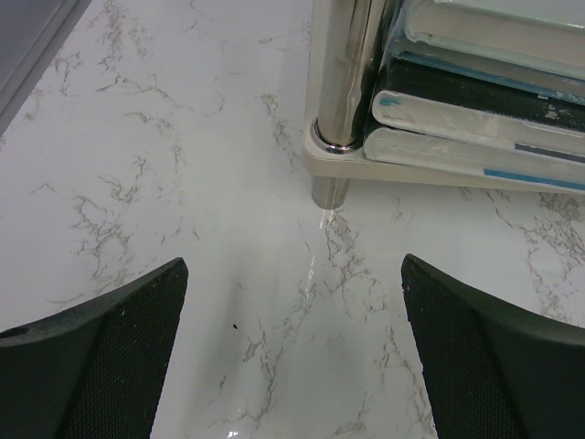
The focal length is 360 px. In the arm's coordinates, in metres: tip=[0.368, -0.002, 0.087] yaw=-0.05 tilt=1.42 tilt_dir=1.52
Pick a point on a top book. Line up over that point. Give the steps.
Top book: pixel (535, 34)
Going straight down, the gripper lands at: (293, 315)
Error right in the image ≈ 0.080 m
Error up in the image ≈ 0.053 m
Image right, in the arm's axes = (cos(yaw), sin(yaw)) = (cos(-0.05), sin(-0.05)) = (0.999, -0.050)
Image up, in the arm's axes = (-sin(yaw), cos(yaw)) = (0.050, 0.999)
Move = error right * image right + error up * image up = 0.080 * (0.999, -0.050) + 0.053 * (0.050, 0.999) = (0.083, 0.049) m
Goal = tip + move = (0.368, -0.002) + (0.083, 0.049) = (0.451, 0.047) m
Length of the move = sqrt(0.083^2 + 0.049^2) = 0.096 m
Already lined up (within 0.02 m)? 0.096 >= 0.02, so no
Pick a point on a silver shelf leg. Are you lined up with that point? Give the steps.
Silver shelf leg: pixel (330, 189)
Going straight down, the gripper lands at: (293, 315)
Error right in the image ≈ 0.024 m
Error up in the image ≈ 0.074 m
Image right, in the arm's axes = (cos(yaw), sin(yaw)) = (cos(-0.05), sin(-0.05)) = (0.999, -0.050)
Image up, in the arm's axes = (-sin(yaw), cos(yaw)) = (0.050, 0.999)
Move = error right * image right + error up * image up = 0.024 * (0.999, -0.050) + 0.074 * (0.050, 0.999) = (0.028, 0.073) m
Goal = tip + move = (0.368, -0.002) + (0.028, 0.073) = (0.396, 0.071) m
Length of the move = sqrt(0.028^2 + 0.073^2) = 0.078 m
Lined up (within 0.02 m)? 0.078 >= 0.02, so no
